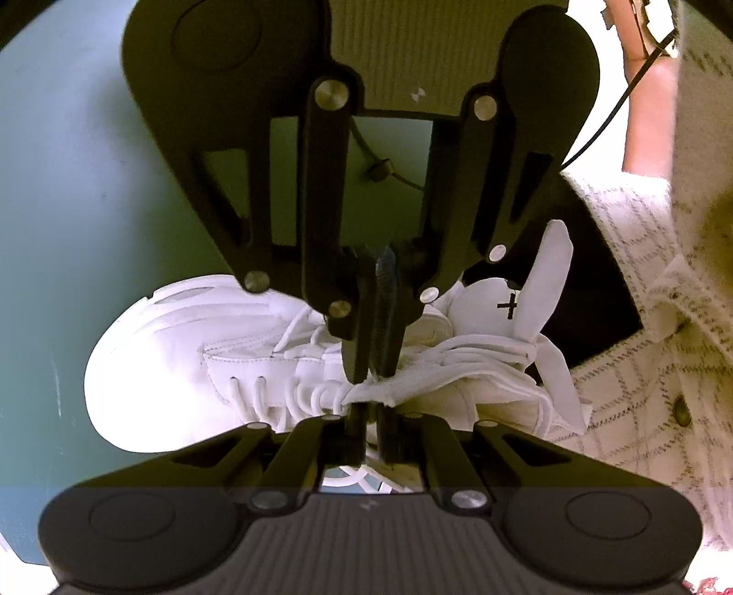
- how far is it the spot at pixel (497, 468) to the spot at pixel (316, 542)
Answer in centimetres. Round it. Spell it out.
- Five centimetres.
- how far is it the spot at pixel (108, 243) to the spot at pixel (234, 562)
Answer in centimetres. Round it. Spell it out.
- Twenty-three centimetres.
- how far is it the spot at pixel (382, 204) to the spot at pixel (121, 218)
Answer in centimetres. Round it. Spell it out.
- Twenty-one centimetres.
- What is the distance between the camera and the spot at pixel (191, 326) in centimetres? Round it. Spell it out.
- Nineteen centimetres.
